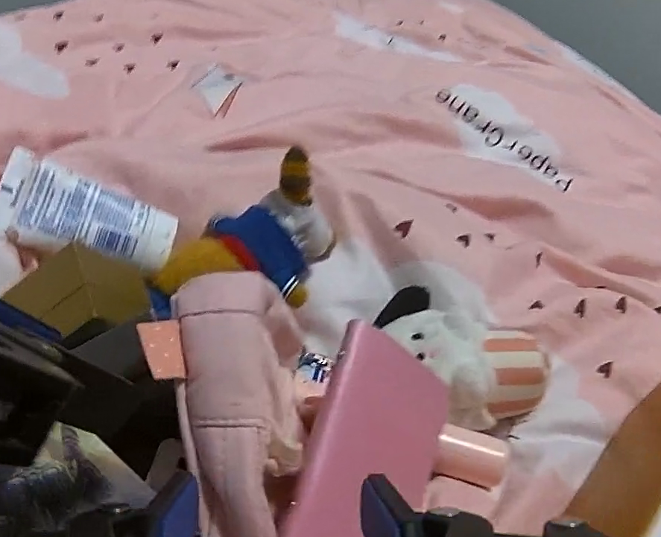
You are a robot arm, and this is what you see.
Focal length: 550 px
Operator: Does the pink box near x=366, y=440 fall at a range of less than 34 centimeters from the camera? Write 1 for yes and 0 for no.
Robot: 1
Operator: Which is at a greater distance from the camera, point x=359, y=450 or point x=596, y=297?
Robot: point x=596, y=297
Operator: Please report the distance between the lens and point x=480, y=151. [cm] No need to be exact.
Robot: 57
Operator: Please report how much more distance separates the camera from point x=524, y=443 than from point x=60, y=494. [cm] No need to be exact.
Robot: 14
